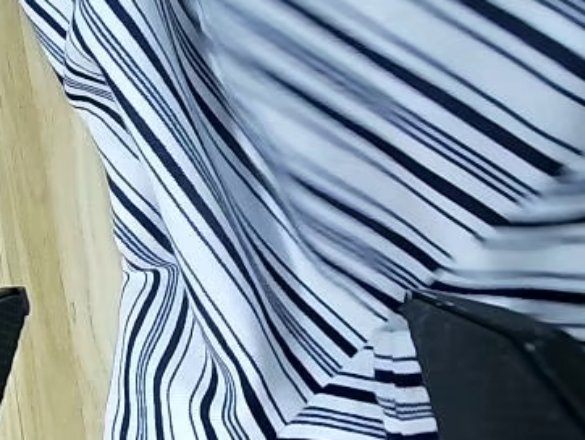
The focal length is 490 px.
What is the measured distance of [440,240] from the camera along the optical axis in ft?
0.411

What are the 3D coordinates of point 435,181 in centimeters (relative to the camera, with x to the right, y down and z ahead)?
(3.4, -0.9, 12.5)

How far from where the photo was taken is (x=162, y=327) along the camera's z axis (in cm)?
16.2

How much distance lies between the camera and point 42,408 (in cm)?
19.1

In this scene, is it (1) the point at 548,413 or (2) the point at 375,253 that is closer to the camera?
(1) the point at 548,413

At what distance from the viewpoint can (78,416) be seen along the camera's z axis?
0.184 m

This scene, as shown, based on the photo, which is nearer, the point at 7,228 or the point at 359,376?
the point at 359,376

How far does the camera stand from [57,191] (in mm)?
205

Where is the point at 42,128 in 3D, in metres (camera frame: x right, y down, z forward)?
(-0.112, -0.041, 0.213)

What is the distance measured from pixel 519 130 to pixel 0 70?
0.731 ft

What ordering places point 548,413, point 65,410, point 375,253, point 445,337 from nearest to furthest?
point 548,413 < point 445,337 < point 375,253 < point 65,410

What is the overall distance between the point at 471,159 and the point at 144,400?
124mm

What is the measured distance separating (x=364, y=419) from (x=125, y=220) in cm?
10.9

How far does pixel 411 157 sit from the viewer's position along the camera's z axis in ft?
0.415

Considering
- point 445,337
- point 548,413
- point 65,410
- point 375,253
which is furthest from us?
point 65,410

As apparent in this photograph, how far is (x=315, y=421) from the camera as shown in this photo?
146 millimetres

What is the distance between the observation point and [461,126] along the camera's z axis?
12.3 cm

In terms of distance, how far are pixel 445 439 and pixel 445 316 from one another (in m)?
0.021

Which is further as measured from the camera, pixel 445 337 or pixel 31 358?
pixel 31 358

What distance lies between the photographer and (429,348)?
0.092m

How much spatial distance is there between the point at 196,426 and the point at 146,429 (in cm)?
2.1

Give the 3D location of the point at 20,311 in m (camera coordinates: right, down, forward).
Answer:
(-0.053, 0.018, 0.089)

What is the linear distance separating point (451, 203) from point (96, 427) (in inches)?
6.10
